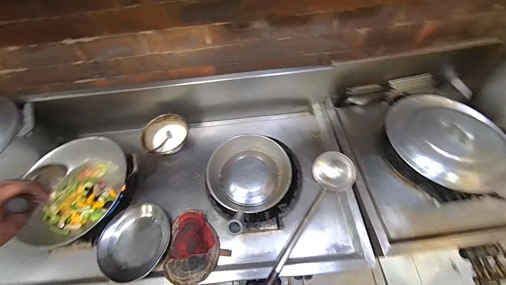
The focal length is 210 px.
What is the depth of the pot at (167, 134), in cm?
85.6
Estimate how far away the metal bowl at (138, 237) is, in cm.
67.7
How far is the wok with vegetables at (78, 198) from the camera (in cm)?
74.2
